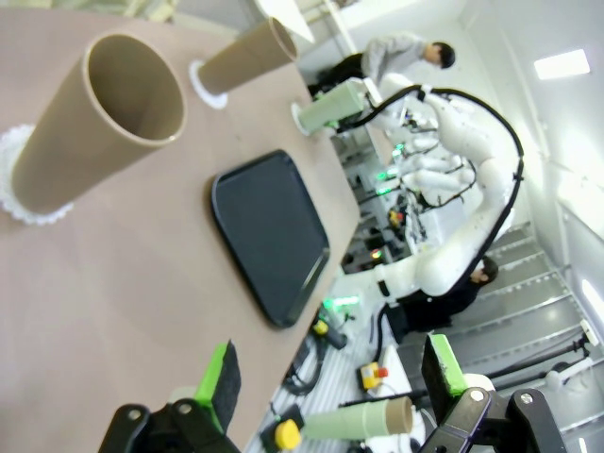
Is the gap between the camera and the spot at column 146, row 276 smaller than 43 cm? Answer: yes
I need to know if the spot at column 595, row 285 is closer than 600 cm to the camera. Answer: yes
What is the distance between the camera and the spot at column 246, row 380, in cm? Answer: 41.9 cm
Please determine how far apart the spot at column 518, row 310 and the spot at column 146, row 276 are. (Unit: cm) Answer: 429.1 cm
The spot at column 560, row 69 and the spot at column 256, row 308: which one is nearer to the camera? Answer: the spot at column 256, row 308
Distance of the spot at column 215, row 103 relative to the spot at column 256, row 308, in cm? Answer: 34.9 cm
Work out whether the spot at column 215, row 103 or the spot at column 518, row 310 is the more distant one. Answer: the spot at column 518, row 310
